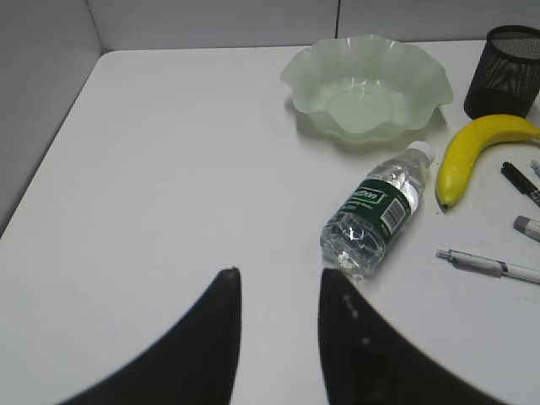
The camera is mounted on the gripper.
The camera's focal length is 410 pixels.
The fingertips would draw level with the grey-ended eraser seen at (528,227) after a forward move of 28.0 cm.
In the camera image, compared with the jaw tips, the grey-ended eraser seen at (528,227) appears higher.
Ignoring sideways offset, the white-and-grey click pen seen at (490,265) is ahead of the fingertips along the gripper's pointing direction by 24.4 cm.
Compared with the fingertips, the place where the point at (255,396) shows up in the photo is lower.
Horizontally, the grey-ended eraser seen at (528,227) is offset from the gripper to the right.
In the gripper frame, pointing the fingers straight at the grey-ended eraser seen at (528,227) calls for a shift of 25.4 cm to the right and 11.3 cm down.
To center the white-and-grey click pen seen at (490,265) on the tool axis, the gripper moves 20.3 cm to the right and 13.5 cm down.
